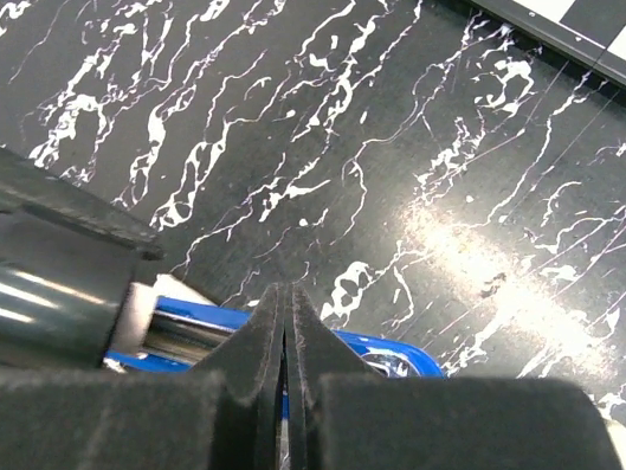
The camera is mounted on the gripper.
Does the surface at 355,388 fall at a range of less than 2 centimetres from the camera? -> no
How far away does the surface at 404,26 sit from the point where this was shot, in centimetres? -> 36.9 centimetres.
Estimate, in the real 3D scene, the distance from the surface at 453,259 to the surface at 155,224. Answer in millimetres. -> About 246 millimetres apart.
